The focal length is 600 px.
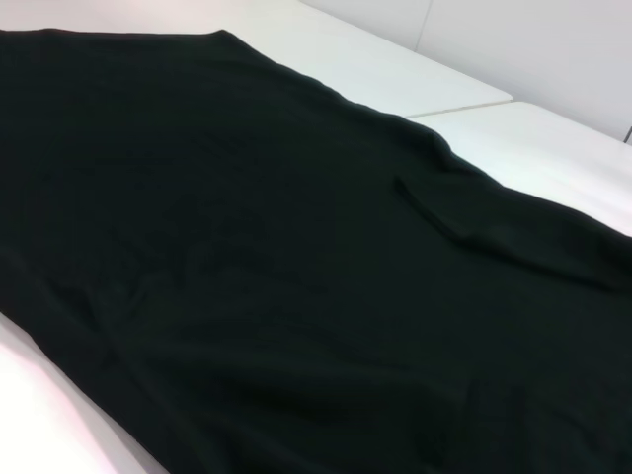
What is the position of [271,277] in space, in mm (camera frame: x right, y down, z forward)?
(-23, 23, 369)

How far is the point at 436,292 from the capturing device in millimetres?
401

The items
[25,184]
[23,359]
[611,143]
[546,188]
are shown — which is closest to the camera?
[23,359]

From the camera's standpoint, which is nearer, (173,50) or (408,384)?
(408,384)

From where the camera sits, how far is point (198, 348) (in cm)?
29.9

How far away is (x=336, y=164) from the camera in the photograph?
54.4 centimetres

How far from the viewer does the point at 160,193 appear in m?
0.43

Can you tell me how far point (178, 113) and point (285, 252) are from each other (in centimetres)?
22.4

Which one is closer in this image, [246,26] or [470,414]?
[470,414]

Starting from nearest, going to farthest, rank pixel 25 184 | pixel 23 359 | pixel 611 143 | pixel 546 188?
pixel 23 359, pixel 25 184, pixel 546 188, pixel 611 143

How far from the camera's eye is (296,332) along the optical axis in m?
0.33

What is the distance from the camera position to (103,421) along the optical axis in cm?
26.8

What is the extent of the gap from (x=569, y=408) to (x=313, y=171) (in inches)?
10.93

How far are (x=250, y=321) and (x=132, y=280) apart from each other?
0.230 ft

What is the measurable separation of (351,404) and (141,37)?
57.1cm

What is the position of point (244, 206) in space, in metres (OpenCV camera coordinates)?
(-0.047, -0.025, 0.438)

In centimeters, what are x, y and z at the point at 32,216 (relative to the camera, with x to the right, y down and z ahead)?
(-16.7, -1.4, 36.7)

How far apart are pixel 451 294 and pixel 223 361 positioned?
176 mm

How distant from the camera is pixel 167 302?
0.33m

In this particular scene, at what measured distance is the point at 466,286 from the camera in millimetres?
416

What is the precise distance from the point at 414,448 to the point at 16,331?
0.658 feet

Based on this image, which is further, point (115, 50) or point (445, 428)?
point (115, 50)

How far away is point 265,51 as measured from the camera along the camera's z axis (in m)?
0.81
